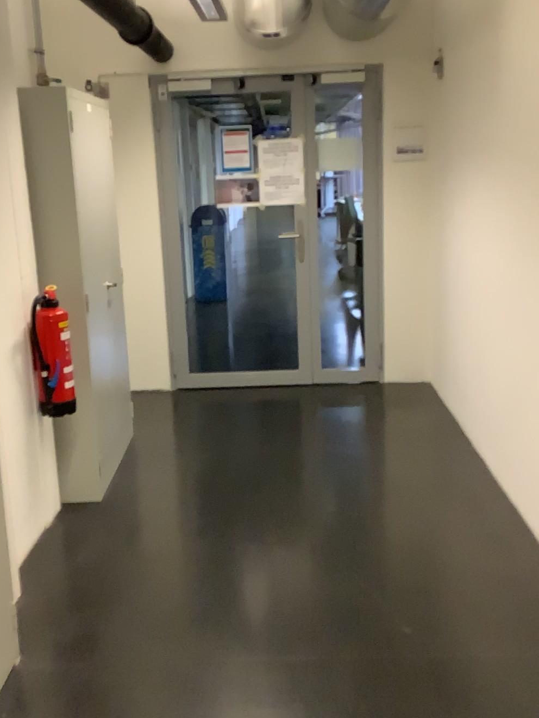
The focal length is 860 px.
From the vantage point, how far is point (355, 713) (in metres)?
2.47

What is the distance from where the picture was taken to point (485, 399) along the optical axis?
14.0 ft

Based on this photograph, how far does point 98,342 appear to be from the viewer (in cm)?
398

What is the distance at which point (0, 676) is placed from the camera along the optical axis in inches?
105

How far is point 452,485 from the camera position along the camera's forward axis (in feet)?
13.5

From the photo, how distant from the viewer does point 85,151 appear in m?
3.89

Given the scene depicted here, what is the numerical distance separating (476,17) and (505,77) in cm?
64

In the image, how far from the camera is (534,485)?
349 cm

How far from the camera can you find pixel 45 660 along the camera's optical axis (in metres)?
2.79

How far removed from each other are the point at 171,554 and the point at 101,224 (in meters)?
1.55

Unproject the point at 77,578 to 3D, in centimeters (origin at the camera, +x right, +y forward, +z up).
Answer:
(-74, 331, -84)

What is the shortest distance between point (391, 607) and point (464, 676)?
45 centimetres

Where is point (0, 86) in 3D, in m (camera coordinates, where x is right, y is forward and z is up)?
(-1.10, 3.48, 1.12)

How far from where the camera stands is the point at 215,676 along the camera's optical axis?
105 inches

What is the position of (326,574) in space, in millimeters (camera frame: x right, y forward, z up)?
(215, 3287, -818)

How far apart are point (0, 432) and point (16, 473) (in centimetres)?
19
